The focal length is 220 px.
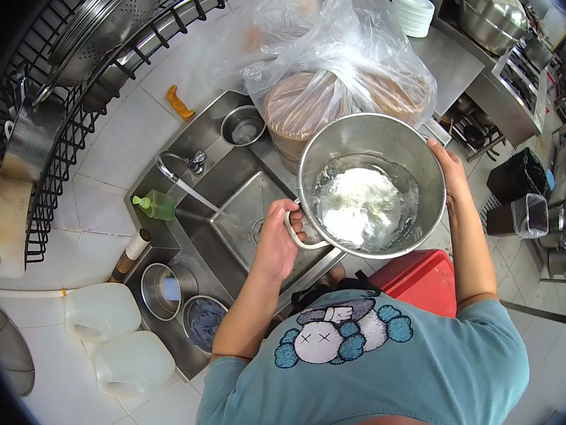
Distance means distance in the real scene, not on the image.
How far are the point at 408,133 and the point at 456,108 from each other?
1415 millimetres

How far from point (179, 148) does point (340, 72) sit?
531mm

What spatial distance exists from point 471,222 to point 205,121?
76.7cm

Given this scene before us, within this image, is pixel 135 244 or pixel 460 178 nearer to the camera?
pixel 460 178

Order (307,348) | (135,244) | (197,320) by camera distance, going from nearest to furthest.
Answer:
(307,348) < (135,244) < (197,320)

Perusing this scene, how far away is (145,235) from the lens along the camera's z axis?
0.526 m

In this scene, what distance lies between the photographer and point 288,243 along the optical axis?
0.371 metres

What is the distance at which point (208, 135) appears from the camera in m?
0.698

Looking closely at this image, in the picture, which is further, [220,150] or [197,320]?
[220,150]

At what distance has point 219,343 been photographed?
0.343 meters

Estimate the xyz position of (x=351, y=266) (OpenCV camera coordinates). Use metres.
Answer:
(0.465, 0.372, 1.406)

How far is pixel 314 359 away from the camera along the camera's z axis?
225mm

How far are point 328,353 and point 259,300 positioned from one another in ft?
0.464

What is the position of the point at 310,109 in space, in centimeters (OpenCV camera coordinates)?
(5.3, -20.7, 40.1)

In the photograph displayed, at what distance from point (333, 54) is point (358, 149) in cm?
24.3

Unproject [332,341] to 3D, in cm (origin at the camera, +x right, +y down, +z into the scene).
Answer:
(6.2, 17.2, 24.8)

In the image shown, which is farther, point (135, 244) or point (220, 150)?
point (220, 150)

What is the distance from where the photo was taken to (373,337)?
8.90 inches

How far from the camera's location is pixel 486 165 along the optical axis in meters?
1.150

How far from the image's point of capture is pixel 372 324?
24.7 cm

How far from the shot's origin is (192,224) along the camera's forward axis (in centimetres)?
78.7

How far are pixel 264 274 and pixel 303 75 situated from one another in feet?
1.354

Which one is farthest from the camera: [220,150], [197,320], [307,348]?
[220,150]
